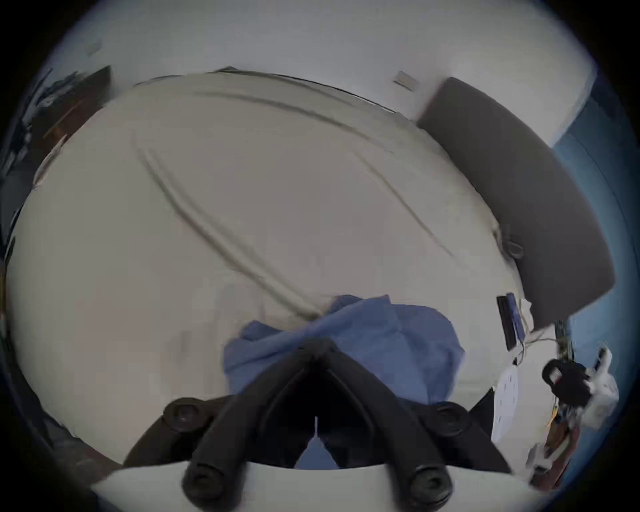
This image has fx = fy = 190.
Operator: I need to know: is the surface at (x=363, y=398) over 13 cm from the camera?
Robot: no
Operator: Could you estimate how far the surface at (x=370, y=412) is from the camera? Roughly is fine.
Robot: 5 cm
